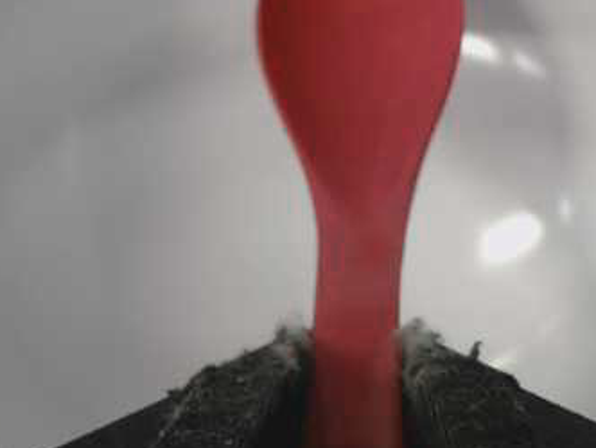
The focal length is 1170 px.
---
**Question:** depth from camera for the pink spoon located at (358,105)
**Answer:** 0.179 meters

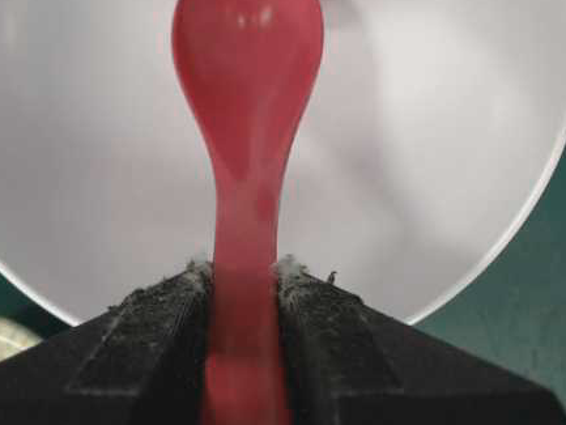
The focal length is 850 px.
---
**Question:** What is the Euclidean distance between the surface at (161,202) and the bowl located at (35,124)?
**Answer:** 0.040 meters

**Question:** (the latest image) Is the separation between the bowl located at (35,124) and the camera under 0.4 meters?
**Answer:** yes

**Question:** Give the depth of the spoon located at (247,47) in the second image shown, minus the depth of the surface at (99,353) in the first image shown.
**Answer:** -0.057 meters

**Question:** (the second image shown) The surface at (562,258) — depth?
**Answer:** 0.265 meters

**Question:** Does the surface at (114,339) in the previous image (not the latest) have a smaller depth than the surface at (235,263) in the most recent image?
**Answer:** no

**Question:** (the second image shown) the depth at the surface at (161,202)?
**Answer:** 0.237 meters

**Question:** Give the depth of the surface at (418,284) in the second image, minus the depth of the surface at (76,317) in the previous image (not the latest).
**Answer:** -0.031 meters

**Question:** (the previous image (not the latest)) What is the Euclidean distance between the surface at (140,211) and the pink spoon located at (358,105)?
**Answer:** 0.086 meters

